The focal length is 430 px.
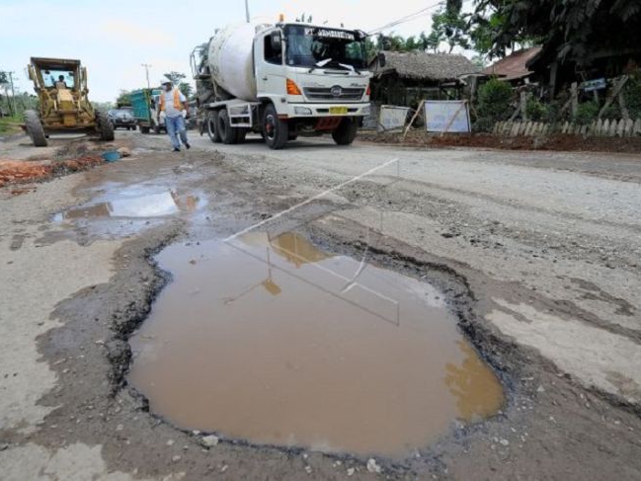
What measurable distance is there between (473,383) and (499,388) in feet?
0.34

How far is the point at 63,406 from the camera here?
1.65 m

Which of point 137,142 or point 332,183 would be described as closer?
point 332,183

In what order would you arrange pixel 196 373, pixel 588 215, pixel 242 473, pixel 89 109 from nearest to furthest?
1. pixel 242 473
2. pixel 196 373
3. pixel 588 215
4. pixel 89 109

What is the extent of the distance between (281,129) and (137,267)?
721cm

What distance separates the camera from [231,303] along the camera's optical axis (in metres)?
2.61

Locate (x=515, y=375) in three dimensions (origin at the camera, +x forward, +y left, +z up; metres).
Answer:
(1.87, -0.84, -0.59)

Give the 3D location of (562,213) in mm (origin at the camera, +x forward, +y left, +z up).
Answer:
(3875, -2164, 240)

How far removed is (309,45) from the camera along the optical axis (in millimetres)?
9051

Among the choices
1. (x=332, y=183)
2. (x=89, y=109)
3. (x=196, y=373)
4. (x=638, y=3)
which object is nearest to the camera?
(x=196, y=373)

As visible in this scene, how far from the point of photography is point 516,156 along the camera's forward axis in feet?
26.0

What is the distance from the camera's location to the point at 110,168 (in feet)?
24.5

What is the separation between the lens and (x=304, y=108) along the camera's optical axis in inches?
357

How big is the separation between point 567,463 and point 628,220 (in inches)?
117

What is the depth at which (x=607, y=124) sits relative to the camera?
9017 mm

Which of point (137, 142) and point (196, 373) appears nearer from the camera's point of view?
point (196, 373)

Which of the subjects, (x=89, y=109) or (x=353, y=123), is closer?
(x=353, y=123)

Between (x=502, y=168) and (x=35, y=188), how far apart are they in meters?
6.67

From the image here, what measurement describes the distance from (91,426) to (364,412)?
3.39ft

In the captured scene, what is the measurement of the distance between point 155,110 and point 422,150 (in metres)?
17.5

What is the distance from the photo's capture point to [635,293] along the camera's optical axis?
2.41 meters

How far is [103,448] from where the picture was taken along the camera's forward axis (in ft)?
4.75

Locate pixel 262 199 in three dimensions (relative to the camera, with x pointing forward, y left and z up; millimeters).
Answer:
(4852, 667, 474)
